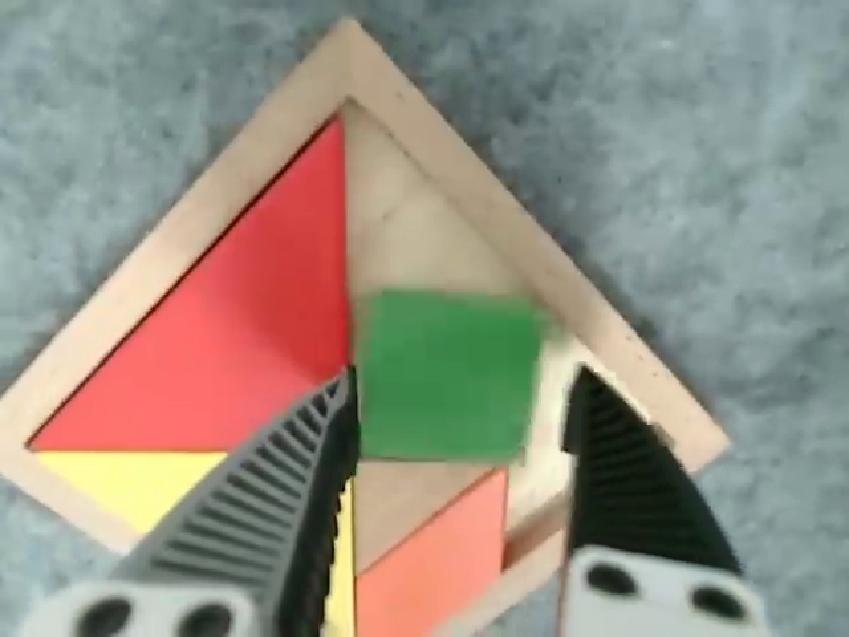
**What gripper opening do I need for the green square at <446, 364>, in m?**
It's about 0.036 meters across.

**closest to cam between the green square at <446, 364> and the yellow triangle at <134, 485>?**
The green square is nearer.

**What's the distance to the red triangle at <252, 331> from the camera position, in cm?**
The camera is 12.6 centimeters from the red triangle at <252, 331>.

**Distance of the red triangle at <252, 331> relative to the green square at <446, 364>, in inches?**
Around 1.6 inches.

